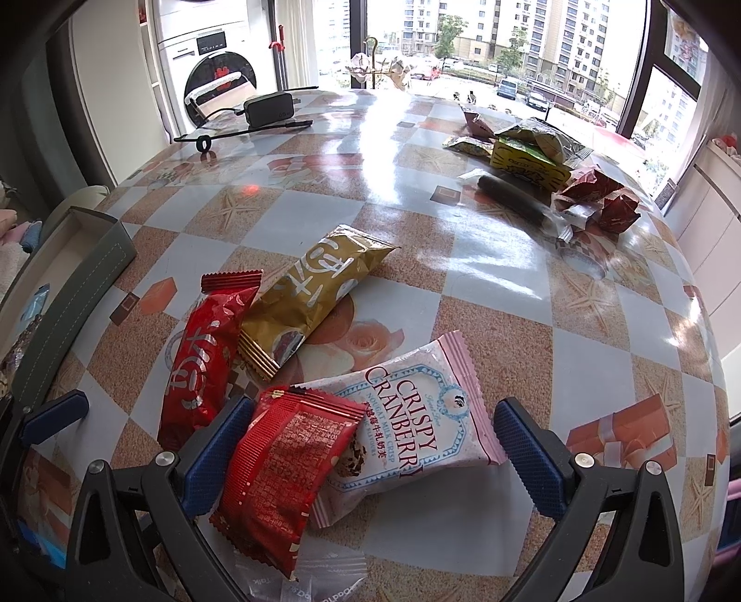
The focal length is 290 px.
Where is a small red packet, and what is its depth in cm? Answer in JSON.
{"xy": [197, 385], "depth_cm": 9.5}
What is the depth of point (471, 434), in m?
0.09
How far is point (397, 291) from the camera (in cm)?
14.7
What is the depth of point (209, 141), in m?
0.27
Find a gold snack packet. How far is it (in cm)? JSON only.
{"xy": [292, 308], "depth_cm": 12.7}
